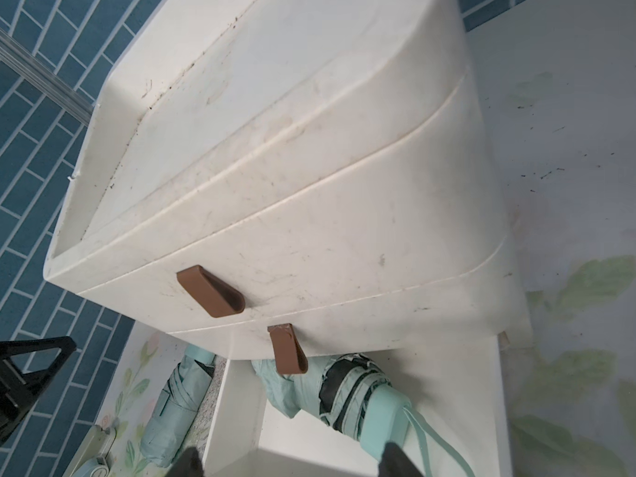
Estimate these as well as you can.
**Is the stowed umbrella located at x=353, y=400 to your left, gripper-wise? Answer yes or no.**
no

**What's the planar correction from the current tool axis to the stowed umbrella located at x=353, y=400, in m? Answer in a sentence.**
To center the stowed umbrella located at x=353, y=400 on the tool axis, the gripper moves 0.055 m to the right and 0.105 m down.

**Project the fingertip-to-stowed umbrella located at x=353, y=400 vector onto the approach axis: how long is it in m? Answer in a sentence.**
The forward offset of the stowed umbrella located at x=353, y=400 from the gripper's fingertips along the tool axis is 0.121 m.

